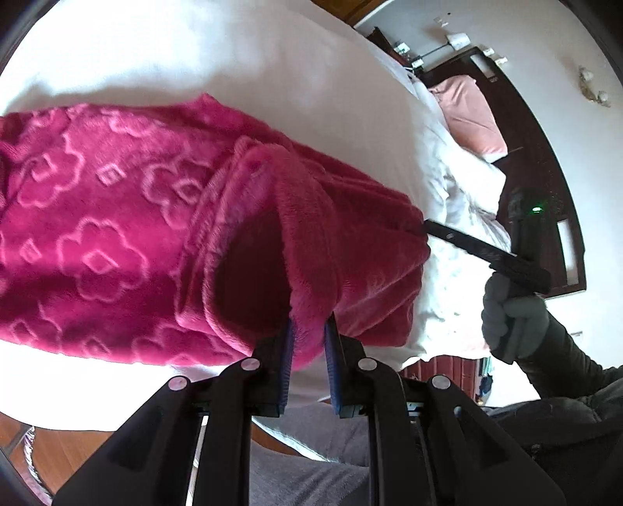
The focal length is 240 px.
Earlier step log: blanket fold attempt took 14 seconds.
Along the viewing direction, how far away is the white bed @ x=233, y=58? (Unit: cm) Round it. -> about 24 cm
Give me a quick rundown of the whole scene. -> A gripper is held over a bed with a white sheet, and a bright pink plush blanket with a flower pattern lies across it. A person in dark clothing and a grey glove is on the right, holding a black device with a green light. A dark headboard and a pale pink pillow are at the far end of the bed.
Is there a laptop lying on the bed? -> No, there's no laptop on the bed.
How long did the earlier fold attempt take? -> The earlier fold attempt took 14 seconds.
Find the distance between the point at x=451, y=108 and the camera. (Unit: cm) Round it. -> about 123 cm
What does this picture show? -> It shows a wide-angle wrist view of a black two-jaw gripper at a pink patterned blanket on a white-sheeted bed.
